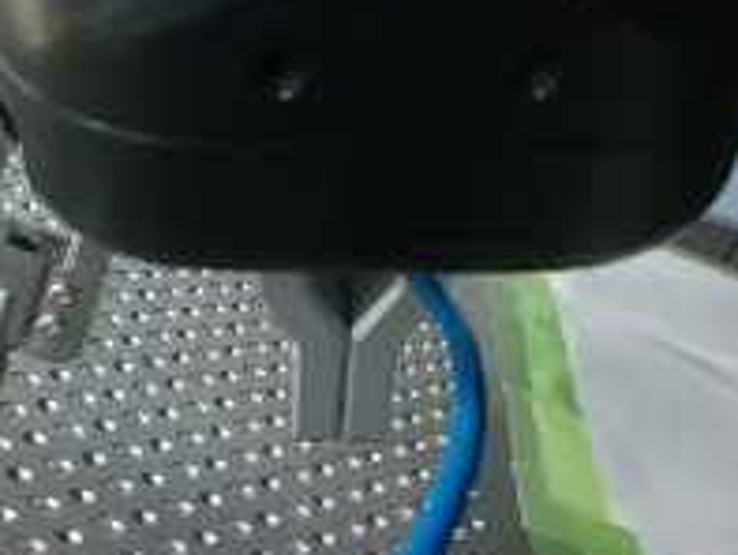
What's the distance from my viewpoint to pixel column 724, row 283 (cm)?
87.2 centimeters

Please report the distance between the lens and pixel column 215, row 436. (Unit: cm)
39.7 centimeters

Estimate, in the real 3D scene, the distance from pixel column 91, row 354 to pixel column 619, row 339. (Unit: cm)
35.5 centimeters

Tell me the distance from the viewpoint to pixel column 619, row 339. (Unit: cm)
66.6 centimeters

